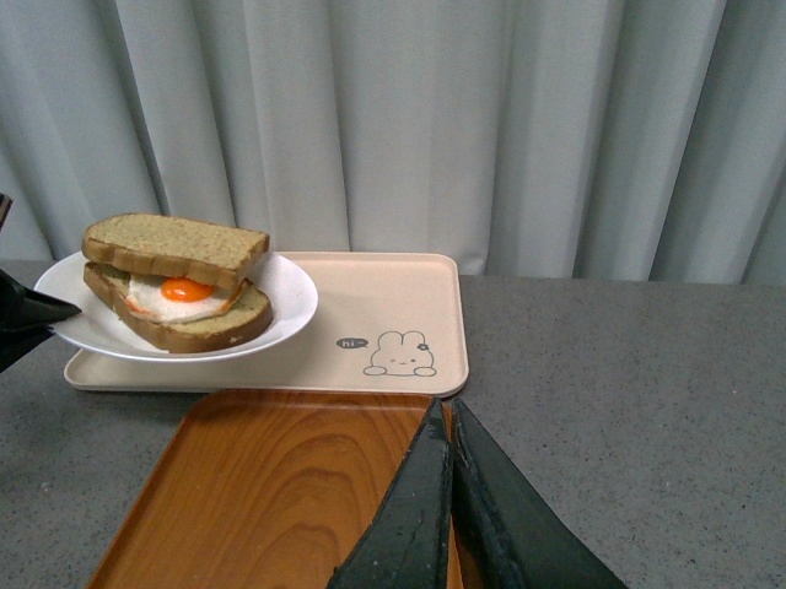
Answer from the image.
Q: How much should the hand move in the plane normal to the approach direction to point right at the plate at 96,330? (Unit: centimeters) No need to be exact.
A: The gripper should go 24 cm left and 14 cm down.
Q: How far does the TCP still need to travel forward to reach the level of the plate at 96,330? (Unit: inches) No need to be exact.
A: 9 in ahead.
